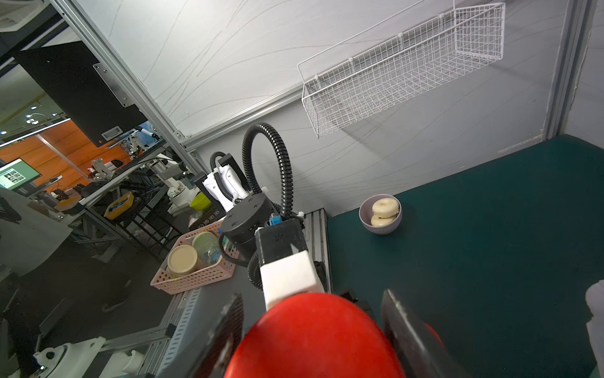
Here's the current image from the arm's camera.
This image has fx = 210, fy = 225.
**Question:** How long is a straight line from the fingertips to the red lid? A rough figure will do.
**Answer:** about 1 centimetre

